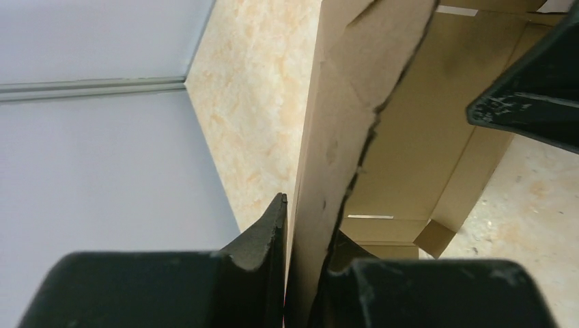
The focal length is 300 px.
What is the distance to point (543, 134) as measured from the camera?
144 mm

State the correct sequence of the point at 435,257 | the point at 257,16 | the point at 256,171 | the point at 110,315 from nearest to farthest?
the point at 110,315 → the point at 435,257 → the point at 257,16 → the point at 256,171

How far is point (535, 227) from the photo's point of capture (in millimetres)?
244

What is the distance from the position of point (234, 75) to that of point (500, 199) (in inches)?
18.84

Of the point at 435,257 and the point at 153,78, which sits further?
the point at 153,78

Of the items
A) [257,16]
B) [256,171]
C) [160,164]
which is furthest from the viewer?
[160,164]

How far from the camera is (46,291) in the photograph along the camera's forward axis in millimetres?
31

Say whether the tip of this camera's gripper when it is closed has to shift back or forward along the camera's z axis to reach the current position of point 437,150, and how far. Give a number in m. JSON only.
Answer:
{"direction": "forward", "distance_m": 0.106}

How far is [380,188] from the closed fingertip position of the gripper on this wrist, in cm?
15.1

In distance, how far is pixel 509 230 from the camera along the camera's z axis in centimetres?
25.9

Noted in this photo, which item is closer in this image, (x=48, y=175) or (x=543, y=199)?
(x=543, y=199)

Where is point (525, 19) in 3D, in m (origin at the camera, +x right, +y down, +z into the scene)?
(0.152, -0.095, 0.192)

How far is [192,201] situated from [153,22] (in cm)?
40.3

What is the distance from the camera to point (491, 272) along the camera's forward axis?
3.2cm

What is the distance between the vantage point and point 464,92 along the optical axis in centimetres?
22.4

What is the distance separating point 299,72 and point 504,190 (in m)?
0.292

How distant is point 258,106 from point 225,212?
13.40 inches

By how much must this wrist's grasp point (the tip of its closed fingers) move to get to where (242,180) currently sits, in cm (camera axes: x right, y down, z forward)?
(-11.4, 1.7, 49.5)

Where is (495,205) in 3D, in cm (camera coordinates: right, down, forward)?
(18.2, 3.7, 26.4)

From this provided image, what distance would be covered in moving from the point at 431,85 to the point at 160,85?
73.0 centimetres

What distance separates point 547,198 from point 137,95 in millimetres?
823

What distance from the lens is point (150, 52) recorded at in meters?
0.672

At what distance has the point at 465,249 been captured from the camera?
29.4 centimetres

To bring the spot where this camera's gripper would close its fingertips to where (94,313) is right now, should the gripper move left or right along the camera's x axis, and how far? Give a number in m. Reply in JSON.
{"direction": "left", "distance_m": 0.020}

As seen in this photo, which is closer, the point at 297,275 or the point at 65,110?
the point at 297,275

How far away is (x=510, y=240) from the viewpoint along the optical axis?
0.854 feet

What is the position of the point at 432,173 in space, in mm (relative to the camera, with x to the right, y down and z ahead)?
(127, 9, 271)
